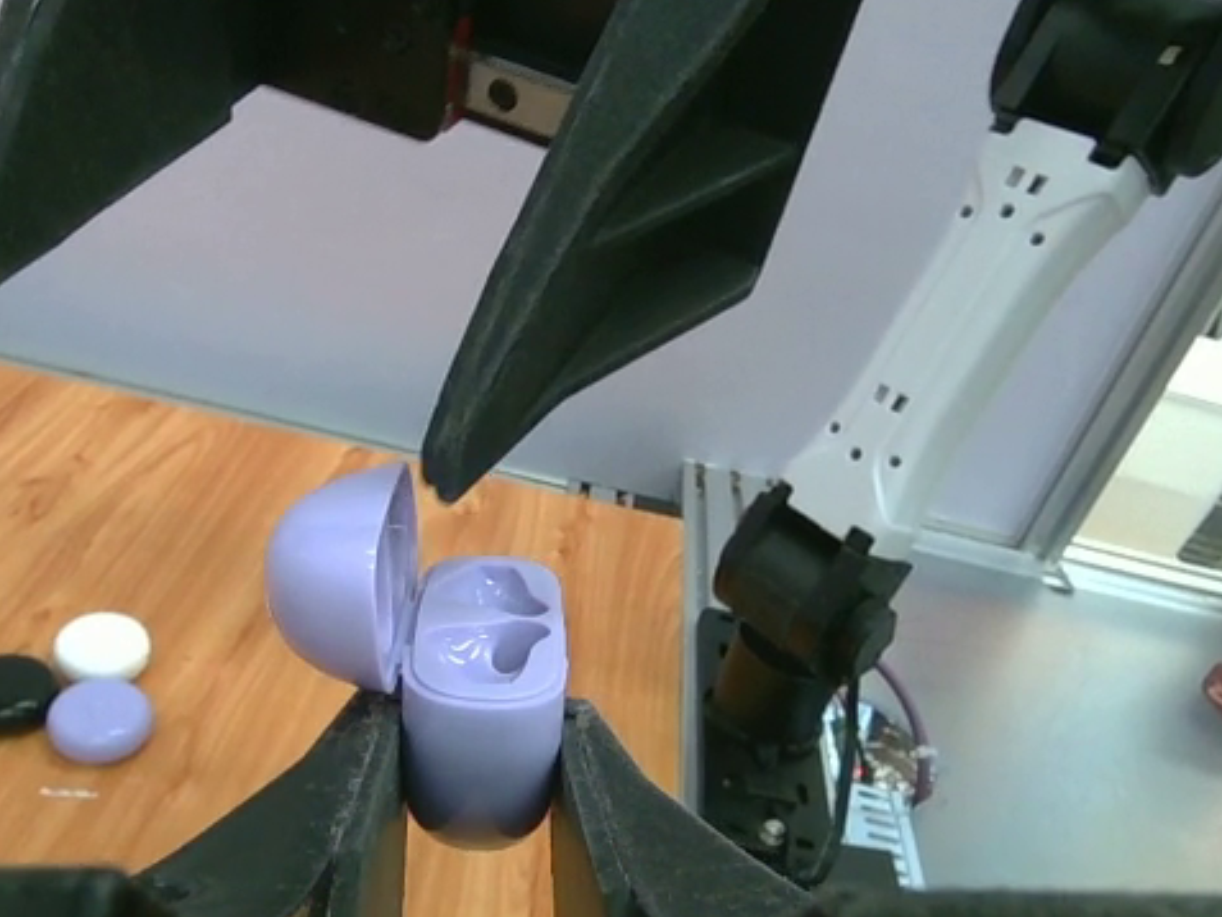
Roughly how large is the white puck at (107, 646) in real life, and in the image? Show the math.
Real span ≈ 4.8 cm
Edges: (55, 646), (149, 646)
Span in the image = 149 − 55 = 94 px
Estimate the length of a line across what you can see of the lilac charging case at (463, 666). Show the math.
Real span ≈ 4.7 cm
Edges: (331, 485), (549, 785)
Span in the image = √((549 − 331)² + (785 − 485)²) = 371 px
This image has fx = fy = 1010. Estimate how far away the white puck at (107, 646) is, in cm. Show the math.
Depth = focal length × real span ÷ span in the image = 1010 × 4.8 ÷ 94 = 51.6 cm
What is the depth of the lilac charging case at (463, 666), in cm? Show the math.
Depth = focal length × real span ÷ span in the image = 1010 × 4.7 ÷ 371 = 12.8 cm
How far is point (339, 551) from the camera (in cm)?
11.8
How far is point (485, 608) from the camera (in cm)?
13.4
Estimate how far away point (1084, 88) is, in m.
0.408
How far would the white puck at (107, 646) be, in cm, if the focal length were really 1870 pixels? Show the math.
Depth = focal length × real span ÷ span in the image = 1870 × 4.8 ÷ 94 = 95.5 cm
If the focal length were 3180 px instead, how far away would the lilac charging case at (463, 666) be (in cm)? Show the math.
Depth = focal length × real span ÷ span in the image = 3180 × 4.7 ÷ 371 = 40.3 cm
